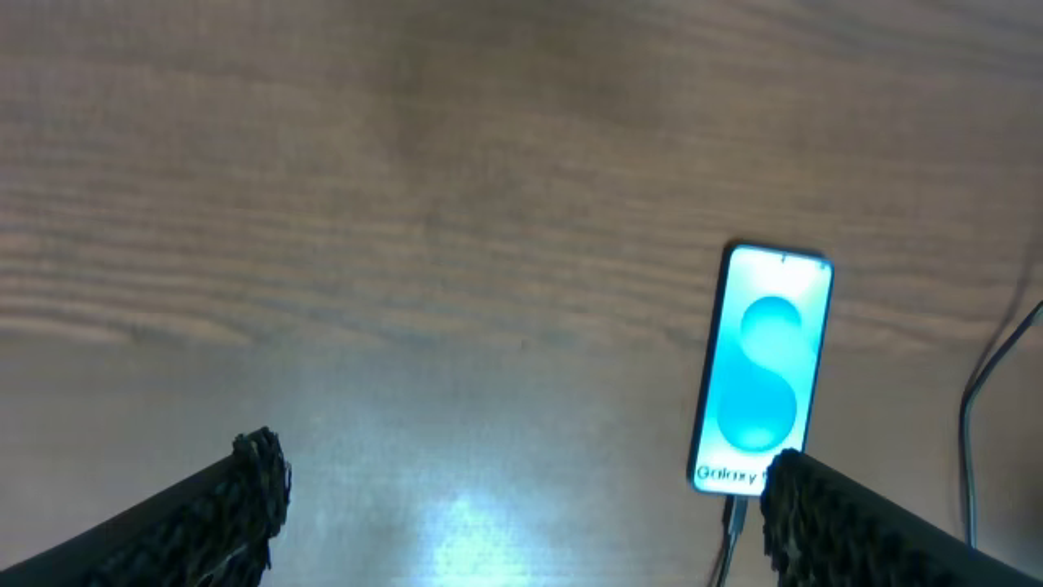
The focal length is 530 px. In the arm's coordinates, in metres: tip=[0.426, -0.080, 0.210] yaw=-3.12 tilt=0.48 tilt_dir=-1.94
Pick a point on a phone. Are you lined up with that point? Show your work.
Phone: pixel (776, 279)
Where the gripper would land: (450, 344)
Gap right in the picture ≈ 0.204 m
Gap up in the picture ≈ 0.040 m
Picture right, in the arm's axes = (cos(yaw), sin(yaw)) = (cos(-3.12), sin(-3.12)) = (-1.000, -0.022)
Picture up, in the arm's axes = (-sin(yaw), cos(yaw)) = (0.022, -1.000)
Move = gap right × picture right + gap up × picture up = 0.204 × (-1.000, -0.022) + 0.040 × (0.022, -1.000) = (-0.203, -0.044) m
Target = tip + move = (0.426, -0.080) + (-0.203, -0.044) = (0.223, -0.124) m
Length of the move = √((-0.203)² + (-0.044)²) = 0.208 m
Lined up (within 0.02 m)? 0.208 ≥ 0.02, so no
